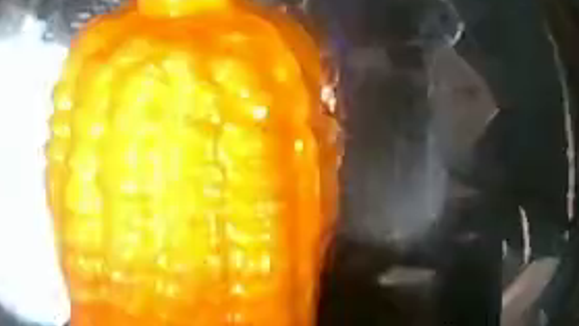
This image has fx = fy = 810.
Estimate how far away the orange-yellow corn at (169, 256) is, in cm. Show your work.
Physical size ≈ 3.8 cm
Endpoints: (59, 256), (326, 256)
Size in the image = 326 − 59 = 267 px
Distance = focal length × physical size ÷ size in the image = 810 × 3.8 ÷ 267 = 11.5 cm
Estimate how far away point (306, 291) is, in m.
0.114
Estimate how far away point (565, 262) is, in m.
0.163
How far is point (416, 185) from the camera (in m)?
0.163
